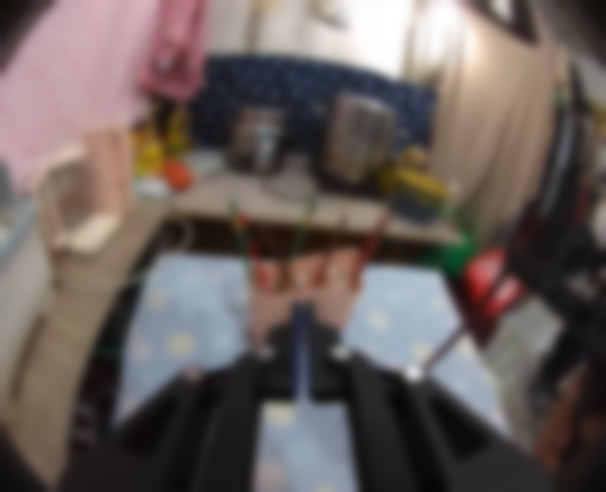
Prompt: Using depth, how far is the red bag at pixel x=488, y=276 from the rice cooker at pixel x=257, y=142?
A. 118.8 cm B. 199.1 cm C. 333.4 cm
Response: A. 118.8 cm

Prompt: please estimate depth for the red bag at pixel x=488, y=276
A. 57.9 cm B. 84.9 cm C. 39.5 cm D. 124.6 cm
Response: B. 84.9 cm

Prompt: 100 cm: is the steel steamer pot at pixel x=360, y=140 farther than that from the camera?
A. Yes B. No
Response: B. No

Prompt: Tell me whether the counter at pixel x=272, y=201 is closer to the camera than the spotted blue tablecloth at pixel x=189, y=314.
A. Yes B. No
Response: B. No

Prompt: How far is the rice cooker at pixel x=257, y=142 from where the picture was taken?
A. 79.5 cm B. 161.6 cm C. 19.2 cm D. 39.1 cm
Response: A. 79.5 cm

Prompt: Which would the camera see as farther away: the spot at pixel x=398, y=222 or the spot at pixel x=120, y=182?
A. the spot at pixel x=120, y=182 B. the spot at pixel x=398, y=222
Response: B. the spot at pixel x=398, y=222

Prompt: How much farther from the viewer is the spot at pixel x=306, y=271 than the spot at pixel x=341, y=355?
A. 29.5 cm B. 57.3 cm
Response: A. 29.5 cm

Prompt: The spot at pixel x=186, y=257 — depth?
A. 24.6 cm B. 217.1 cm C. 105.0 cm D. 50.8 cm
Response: D. 50.8 cm

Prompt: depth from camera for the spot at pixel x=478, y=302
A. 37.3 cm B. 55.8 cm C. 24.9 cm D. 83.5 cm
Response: D. 83.5 cm

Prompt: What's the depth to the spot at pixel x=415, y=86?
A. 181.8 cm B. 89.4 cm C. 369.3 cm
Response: B. 89.4 cm

